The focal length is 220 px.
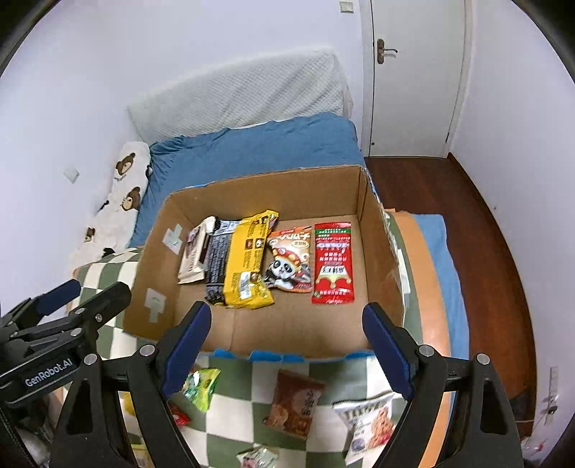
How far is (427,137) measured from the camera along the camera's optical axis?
4.834ft

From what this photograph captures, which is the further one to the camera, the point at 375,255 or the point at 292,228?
the point at 292,228

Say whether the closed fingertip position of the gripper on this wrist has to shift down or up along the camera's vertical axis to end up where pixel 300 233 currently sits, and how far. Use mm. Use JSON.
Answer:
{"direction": "up", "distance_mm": 52}

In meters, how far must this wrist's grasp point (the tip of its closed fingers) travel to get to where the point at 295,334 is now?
0.183

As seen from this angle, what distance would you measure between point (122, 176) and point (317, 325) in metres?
1.407

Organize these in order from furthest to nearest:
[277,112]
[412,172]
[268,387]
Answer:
[412,172] → [277,112] → [268,387]

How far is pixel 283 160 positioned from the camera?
1061 mm

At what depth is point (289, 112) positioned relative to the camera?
1.304 meters

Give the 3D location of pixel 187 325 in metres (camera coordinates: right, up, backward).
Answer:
(-0.044, -0.036, -0.086)

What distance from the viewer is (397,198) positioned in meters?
1.431

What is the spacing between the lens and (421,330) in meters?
0.245

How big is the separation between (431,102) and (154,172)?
2.087m

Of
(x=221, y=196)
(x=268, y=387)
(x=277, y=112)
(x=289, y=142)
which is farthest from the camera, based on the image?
(x=277, y=112)

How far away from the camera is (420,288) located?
0.273 m

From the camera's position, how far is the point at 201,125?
1344mm

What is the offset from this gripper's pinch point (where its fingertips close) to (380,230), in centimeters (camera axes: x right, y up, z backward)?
(11.2, 5.2, -12.2)

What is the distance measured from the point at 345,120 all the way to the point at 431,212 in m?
0.869

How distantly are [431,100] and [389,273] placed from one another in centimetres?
179.4

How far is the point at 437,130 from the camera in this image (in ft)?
4.577

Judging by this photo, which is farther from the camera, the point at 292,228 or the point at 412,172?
the point at 412,172

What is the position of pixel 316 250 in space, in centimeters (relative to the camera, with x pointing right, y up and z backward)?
(4.5, -1.0, -33.8)

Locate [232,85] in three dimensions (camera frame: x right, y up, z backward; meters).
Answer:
(-0.352, 1.022, -1.139)

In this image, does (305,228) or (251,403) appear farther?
(305,228)

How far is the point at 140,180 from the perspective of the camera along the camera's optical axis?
1082 millimetres

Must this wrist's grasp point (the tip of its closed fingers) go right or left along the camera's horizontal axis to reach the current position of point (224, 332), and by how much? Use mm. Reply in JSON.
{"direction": "left", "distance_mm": 96}

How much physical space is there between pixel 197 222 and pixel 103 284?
10.71 inches

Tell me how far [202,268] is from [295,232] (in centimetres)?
16.0
